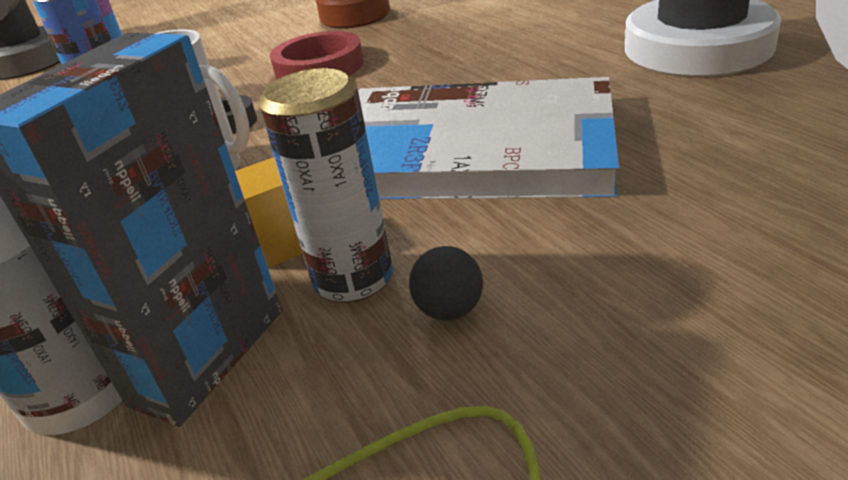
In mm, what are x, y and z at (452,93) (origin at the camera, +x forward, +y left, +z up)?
(584, -25, 130)

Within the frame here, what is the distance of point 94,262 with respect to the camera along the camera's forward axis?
28.3cm

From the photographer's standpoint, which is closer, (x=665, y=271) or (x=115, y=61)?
(x=115, y=61)

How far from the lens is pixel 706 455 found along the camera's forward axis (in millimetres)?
295

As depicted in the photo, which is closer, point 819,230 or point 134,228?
point 134,228

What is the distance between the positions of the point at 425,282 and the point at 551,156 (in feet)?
0.547

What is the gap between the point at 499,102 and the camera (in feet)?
1.830

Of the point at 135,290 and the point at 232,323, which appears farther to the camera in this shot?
the point at 232,323

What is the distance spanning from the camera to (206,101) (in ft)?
1.068

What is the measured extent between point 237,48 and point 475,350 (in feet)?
2.030

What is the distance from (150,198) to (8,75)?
27.64 inches

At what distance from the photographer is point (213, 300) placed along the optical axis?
353 mm

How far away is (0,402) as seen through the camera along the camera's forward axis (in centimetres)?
37.9

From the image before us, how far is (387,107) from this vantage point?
578mm

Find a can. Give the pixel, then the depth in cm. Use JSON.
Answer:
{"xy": [329, 181], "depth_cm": 35.5}

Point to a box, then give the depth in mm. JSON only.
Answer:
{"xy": [138, 217], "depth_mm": 300}

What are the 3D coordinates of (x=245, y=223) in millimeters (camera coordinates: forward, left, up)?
(366, 99, 9)

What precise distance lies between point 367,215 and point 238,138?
200 millimetres

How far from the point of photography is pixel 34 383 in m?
0.331
